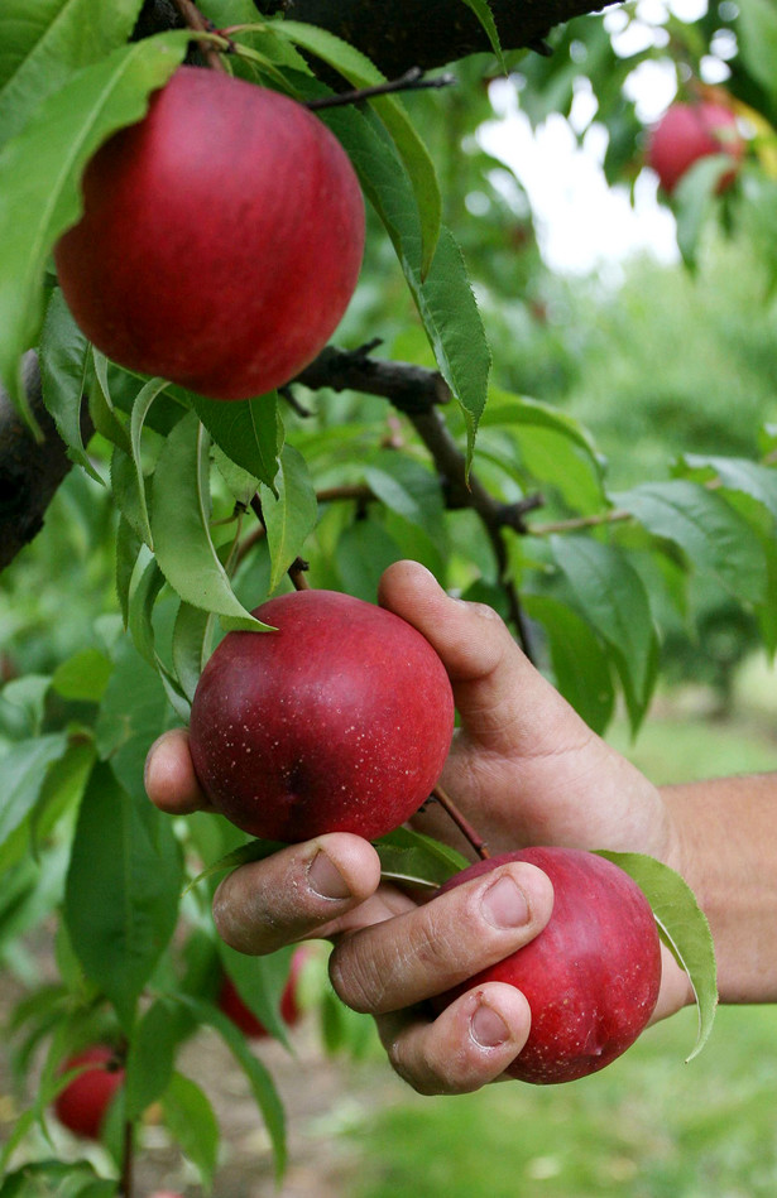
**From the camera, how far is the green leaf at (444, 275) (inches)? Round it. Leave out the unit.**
16

